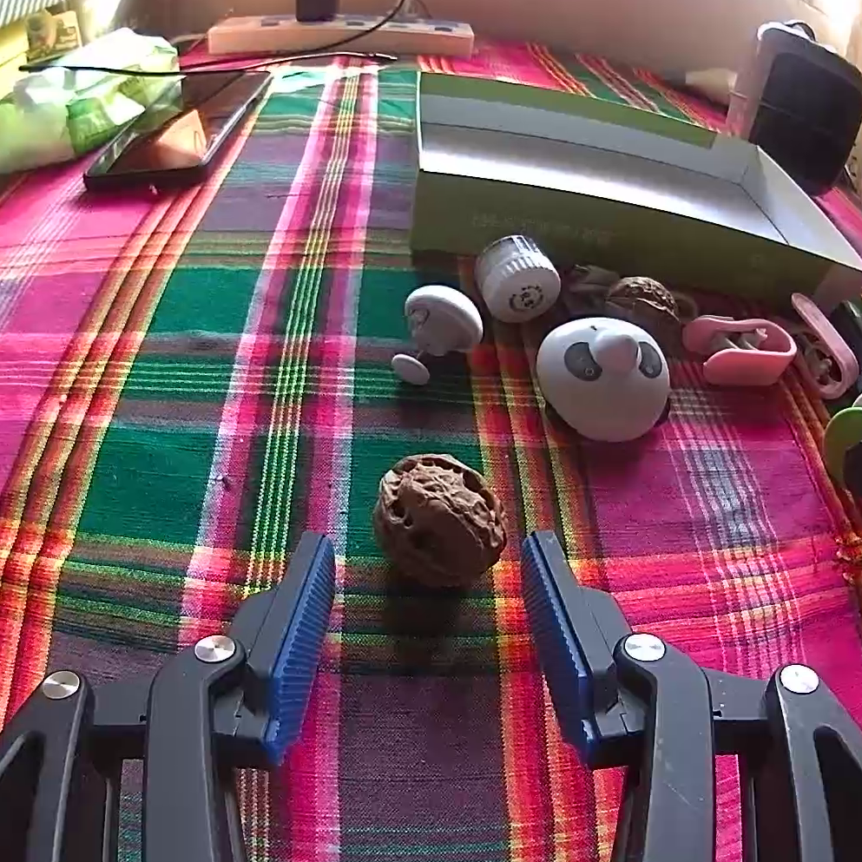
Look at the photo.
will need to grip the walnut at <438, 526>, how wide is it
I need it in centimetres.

approx. 2.7 cm

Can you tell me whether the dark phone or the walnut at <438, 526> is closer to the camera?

the walnut

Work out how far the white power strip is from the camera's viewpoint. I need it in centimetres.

approx. 38.7 cm

